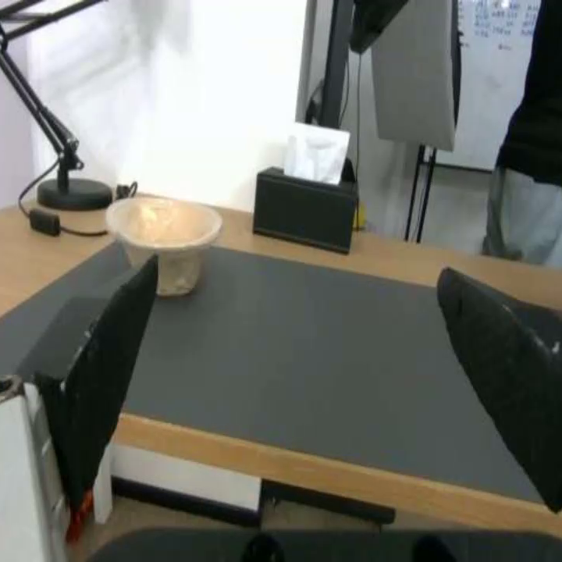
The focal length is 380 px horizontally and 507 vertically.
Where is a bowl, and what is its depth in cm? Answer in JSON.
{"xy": [172, 229], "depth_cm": 58.8}
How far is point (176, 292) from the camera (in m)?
0.490
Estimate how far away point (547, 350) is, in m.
0.086
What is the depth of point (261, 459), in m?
0.318
